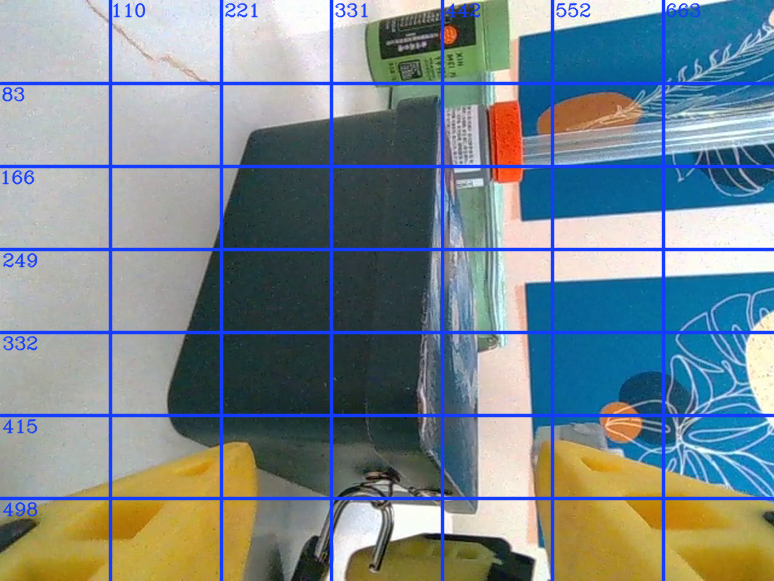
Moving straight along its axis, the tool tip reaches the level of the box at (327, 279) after 59mm.
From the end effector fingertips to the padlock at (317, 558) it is 113mm.
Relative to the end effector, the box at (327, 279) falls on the left.
